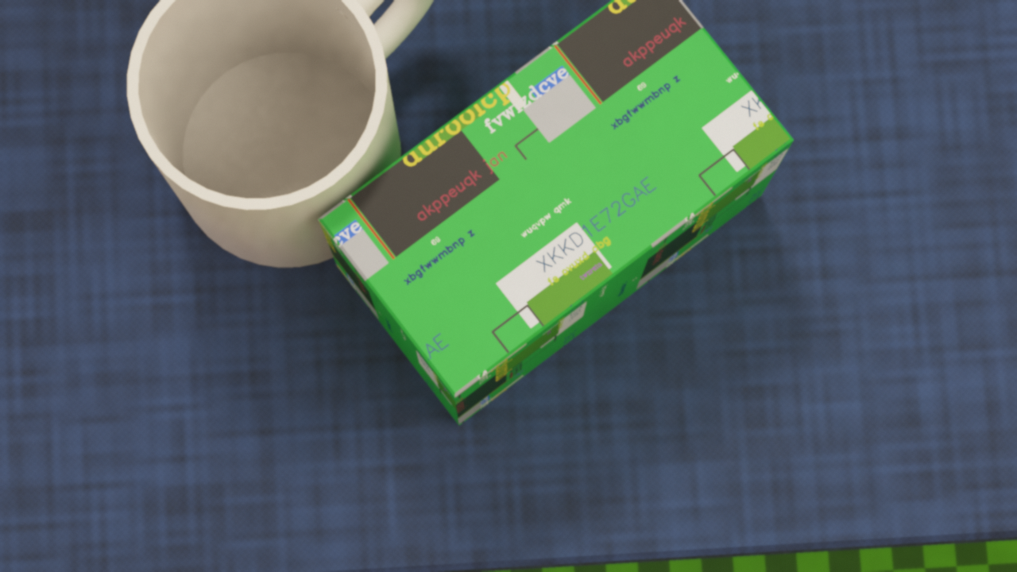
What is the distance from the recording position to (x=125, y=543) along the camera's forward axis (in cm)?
70.0

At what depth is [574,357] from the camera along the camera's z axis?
710 mm

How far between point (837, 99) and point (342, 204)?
0.587 feet

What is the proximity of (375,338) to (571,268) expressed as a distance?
0.100m

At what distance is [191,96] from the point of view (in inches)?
27.83

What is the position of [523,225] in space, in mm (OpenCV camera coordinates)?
(4, -17, 635)

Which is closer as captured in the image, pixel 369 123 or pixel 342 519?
pixel 369 123

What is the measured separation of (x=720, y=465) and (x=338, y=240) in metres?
0.150

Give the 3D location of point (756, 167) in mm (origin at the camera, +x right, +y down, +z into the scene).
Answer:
(70, -33, 639)

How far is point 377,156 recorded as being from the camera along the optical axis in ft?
2.122

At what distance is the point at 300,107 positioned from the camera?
28.27 inches

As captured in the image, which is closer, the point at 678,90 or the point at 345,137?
the point at 678,90

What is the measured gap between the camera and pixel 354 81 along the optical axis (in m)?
0.720

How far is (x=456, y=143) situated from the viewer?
25.14 inches

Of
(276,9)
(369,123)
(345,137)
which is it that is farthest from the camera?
(345,137)

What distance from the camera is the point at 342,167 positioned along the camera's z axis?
24.52 inches

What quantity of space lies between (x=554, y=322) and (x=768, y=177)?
9.4 cm
